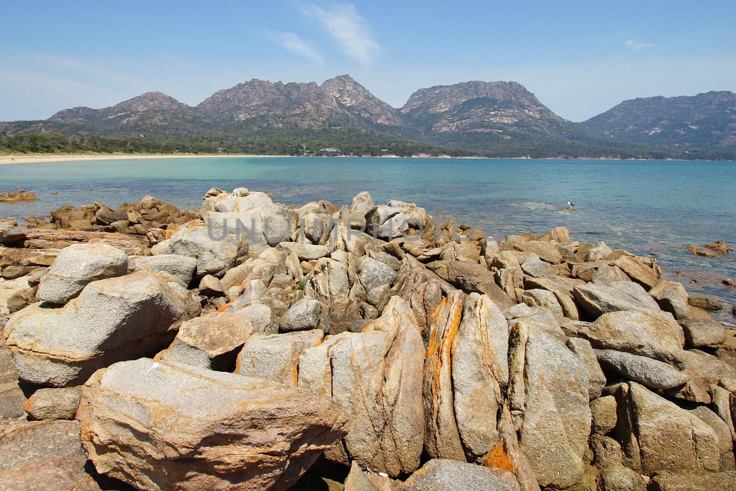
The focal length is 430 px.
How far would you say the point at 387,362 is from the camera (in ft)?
19.2

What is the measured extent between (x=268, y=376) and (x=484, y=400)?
2.88 m

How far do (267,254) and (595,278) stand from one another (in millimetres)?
9294

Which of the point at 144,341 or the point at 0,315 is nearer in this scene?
the point at 144,341

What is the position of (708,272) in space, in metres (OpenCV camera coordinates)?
(13.82, 1.07, 17.97)

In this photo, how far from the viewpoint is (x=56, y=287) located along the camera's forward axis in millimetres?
6236

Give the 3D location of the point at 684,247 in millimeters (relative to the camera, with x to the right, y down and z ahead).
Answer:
(16376, 79, 22818)

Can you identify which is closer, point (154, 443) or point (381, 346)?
point (154, 443)

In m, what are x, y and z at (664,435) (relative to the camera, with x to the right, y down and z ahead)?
(3.75, 2.40, 5.67)

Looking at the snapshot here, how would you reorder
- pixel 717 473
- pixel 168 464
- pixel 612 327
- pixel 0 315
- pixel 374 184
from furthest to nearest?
1. pixel 374 184
2. pixel 0 315
3. pixel 612 327
4. pixel 717 473
5. pixel 168 464

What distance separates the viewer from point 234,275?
34.1 feet

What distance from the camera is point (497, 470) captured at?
490 centimetres

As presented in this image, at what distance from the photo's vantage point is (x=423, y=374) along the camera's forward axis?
5909 millimetres

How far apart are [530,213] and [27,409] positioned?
33.3 m

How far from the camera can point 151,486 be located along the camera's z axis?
13.9 feet

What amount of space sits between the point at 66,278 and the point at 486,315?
20.6 ft

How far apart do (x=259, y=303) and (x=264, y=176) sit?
6307 cm

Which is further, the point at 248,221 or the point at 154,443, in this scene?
the point at 248,221

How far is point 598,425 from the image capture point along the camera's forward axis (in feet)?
19.9

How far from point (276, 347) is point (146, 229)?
1744 centimetres

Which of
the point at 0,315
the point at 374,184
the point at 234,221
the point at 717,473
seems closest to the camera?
the point at 717,473

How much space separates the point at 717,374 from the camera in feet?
24.5

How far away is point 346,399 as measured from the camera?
5603 millimetres
